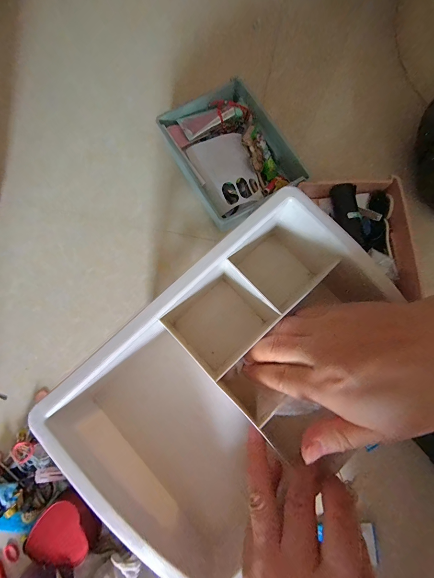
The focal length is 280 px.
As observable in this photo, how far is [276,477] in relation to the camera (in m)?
0.205

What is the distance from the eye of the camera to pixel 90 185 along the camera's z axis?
57.2 cm

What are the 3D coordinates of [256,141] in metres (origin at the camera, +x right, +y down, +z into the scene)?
(0.075, -0.285, 0.537)

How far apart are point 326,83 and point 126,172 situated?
0.682 metres

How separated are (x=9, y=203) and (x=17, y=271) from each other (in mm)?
145

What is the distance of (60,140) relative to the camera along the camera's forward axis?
59.3 cm

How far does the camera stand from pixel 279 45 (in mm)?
819

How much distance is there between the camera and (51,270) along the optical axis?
21.28 inches

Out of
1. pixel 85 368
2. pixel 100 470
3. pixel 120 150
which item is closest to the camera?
pixel 100 470

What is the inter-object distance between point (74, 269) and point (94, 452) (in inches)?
16.30

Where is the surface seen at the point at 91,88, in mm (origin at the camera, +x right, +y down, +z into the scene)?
(-293, -468, 648)

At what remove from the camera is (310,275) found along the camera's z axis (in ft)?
0.947

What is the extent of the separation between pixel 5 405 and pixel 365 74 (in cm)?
111.0

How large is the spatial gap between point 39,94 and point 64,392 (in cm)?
72.7

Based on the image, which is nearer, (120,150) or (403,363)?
(403,363)

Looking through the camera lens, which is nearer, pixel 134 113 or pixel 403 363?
pixel 403 363

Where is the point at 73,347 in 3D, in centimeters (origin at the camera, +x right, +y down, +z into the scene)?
(-26.4, 10.7, 50.9)

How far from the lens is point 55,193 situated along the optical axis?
57.0 cm

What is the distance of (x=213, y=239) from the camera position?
0.544 metres

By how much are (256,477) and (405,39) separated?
0.949m

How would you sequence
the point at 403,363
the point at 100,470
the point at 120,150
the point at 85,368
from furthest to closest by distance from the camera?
the point at 120,150 → the point at 85,368 → the point at 100,470 → the point at 403,363

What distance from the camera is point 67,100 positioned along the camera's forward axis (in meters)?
0.635

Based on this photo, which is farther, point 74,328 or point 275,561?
point 74,328
